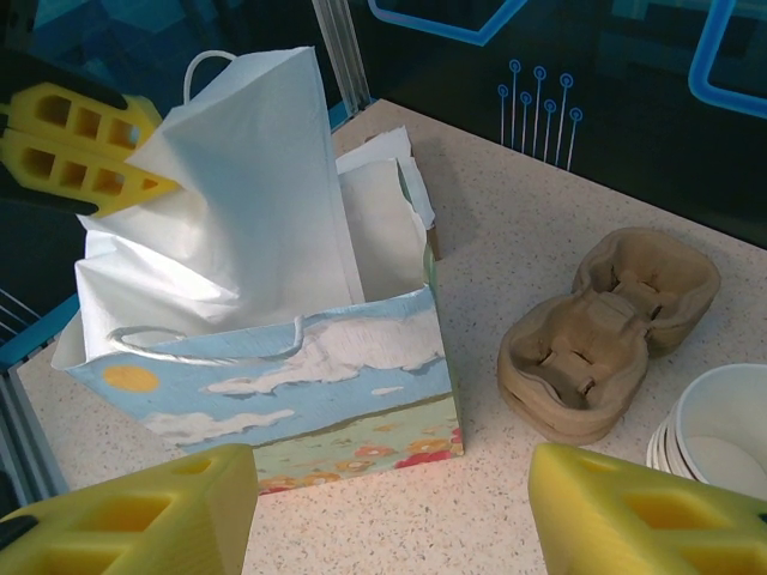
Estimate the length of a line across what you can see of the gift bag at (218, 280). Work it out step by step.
True span ≈ 19.2 cm
Endpoints: (82, 306), (425, 243)
Span in the image = √((425 − 82)² + (306 − 243)²) = 349 px
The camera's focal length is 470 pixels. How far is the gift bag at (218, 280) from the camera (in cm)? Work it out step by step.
Depth = focal length × true span / span in the image = 470 × 19.2 / 349 = 25.9 cm
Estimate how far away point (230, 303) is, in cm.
24.7
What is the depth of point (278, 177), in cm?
23.2
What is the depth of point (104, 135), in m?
0.178
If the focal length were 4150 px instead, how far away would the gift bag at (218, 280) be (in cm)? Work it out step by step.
Depth = focal length × true span / span in the image = 4150 × 19.2 / 349 = 228.3 cm
